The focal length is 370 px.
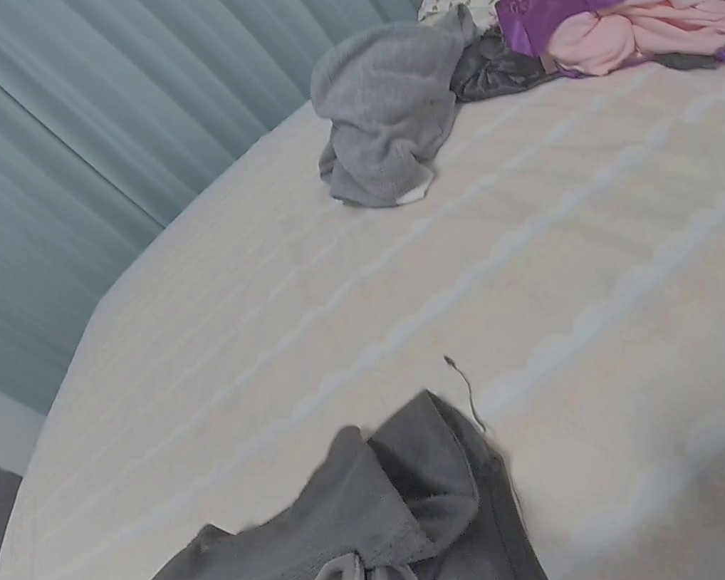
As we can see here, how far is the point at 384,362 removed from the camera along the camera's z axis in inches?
8.66

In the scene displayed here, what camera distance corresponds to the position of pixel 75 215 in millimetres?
1351

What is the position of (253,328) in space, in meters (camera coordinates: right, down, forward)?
(-0.103, 0.035, 0.341)

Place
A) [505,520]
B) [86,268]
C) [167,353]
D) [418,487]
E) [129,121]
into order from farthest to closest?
[86,268]
[129,121]
[167,353]
[418,487]
[505,520]

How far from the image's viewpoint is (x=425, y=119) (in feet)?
1.218

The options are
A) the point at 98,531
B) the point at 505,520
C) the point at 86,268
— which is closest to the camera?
the point at 505,520

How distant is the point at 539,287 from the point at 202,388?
300 mm

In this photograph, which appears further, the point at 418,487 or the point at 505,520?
the point at 418,487

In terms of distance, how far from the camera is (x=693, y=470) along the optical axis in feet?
0.318

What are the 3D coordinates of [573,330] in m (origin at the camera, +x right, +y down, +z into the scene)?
(0.102, 0.016, 0.165)

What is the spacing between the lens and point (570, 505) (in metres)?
0.115

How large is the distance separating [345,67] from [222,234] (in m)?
0.363

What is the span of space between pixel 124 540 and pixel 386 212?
0.387 m

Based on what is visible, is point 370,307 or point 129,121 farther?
point 129,121

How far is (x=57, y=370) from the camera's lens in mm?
1723

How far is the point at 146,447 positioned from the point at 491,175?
0.414m

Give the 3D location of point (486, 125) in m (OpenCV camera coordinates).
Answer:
(0.120, -0.165, 0.351)

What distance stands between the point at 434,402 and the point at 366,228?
19.9 cm

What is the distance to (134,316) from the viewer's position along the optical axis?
690mm

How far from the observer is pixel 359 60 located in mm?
368

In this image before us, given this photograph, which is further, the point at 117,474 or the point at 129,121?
the point at 129,121

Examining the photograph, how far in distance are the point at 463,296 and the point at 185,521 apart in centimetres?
25.5

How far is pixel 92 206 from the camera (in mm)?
1359
